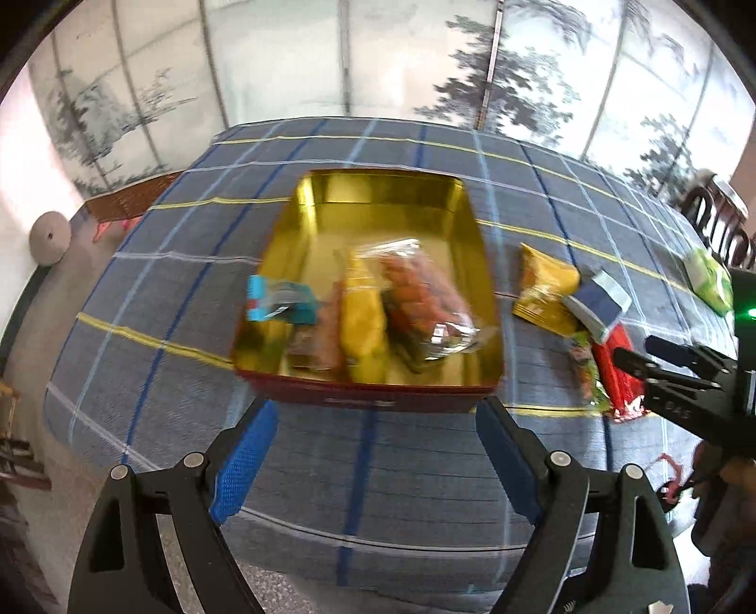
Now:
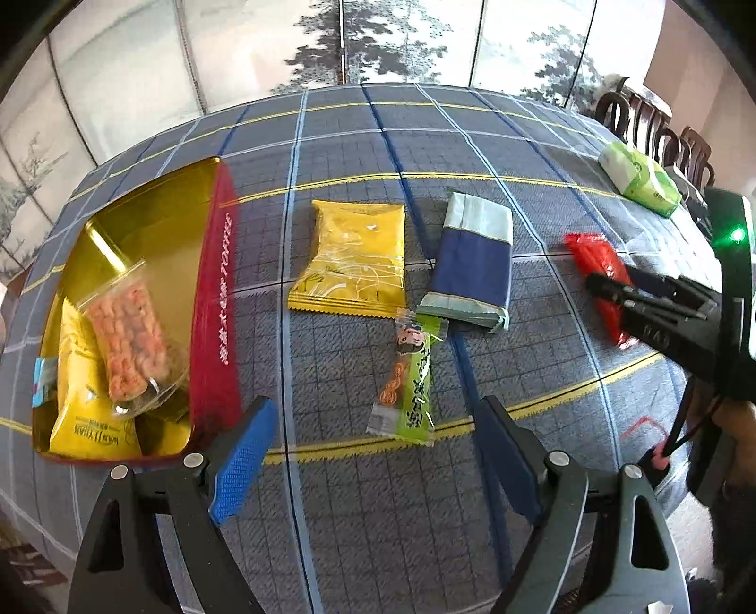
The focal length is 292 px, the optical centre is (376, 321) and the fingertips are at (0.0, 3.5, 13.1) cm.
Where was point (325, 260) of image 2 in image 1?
[540, 290]
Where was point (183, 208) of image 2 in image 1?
[422, 204]
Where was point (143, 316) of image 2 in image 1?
[445, 284]
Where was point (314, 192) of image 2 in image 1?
[513, 234]
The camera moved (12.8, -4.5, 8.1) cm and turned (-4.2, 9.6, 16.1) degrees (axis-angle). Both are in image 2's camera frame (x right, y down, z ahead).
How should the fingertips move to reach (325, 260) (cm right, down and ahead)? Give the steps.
Match in image 1: (540, 290)
Lens distortion: too large to triangulate
Estimated depth: about 17.8 cm
Right of the camera = (x - centre x) * depth / focal length = (325 - 376) * 17.8 / 292 = -3.1 cm
Down from the camera = (y - centre y) * depth / focal length = (260 - 321) * 17.8 / 292 = -3.7 cm
From the fingertips = (right, down, depth) - fingertips = (-3.1, -3.7, 17.8) - (0.0, 3.5, 13.1) = (-3.1, -7.2, 4.7) cm
Between the fingers? no
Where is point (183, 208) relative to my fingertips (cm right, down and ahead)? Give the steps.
Match in image 1: (422, 204)
Lens distortion: too large to triangulate
Estimated depth: about 22.2 cm
Right of the camera: about -18.8 cm
Down from the camera: about -11.0 cm
From the fingertips = (right, down, depth) - fingertips = (-18.8, -11.0, 22.2) - (0.0, 3.5, 13.1) = (-18.8, -14.5, 9.1) cm
Between the fingers? no
